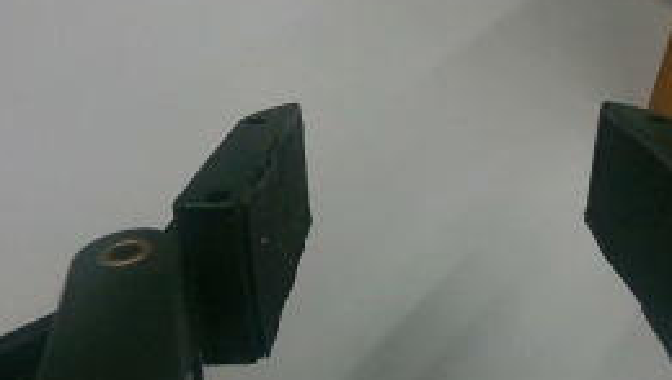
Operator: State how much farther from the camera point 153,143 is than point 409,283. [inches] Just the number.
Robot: 1.1
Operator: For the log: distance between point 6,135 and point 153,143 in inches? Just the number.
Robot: 1.7
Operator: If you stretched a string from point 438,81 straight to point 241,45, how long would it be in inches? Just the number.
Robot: 2.8
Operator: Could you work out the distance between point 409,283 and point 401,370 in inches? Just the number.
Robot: 0.9
